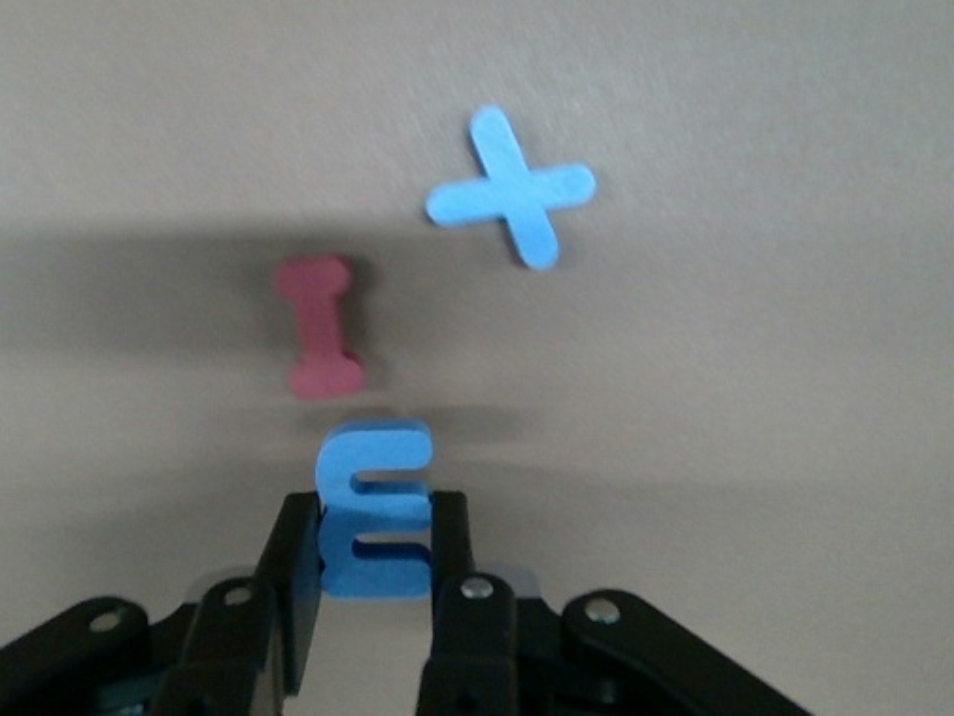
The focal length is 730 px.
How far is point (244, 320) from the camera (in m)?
0.171
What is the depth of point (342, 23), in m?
0.165
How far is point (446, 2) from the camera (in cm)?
16.5
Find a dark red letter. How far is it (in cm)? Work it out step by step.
Pixel: (322, 325)
Edge pixels: (310, 257), (327, 396)
Span in the image = sqrt((327 - 310)^2 + (396 - 257)^2) = 140 px
Real span ≈ 3.2 cm
Depth = focal length * real span / span in the image = 730 * 3.2 / 140 = 16.7 cm
